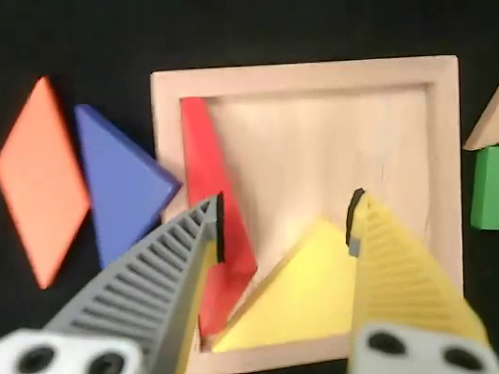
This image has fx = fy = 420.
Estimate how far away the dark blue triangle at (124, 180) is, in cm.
15.6
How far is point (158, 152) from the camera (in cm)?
16.2
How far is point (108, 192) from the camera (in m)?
0.156
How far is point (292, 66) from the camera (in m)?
0.169
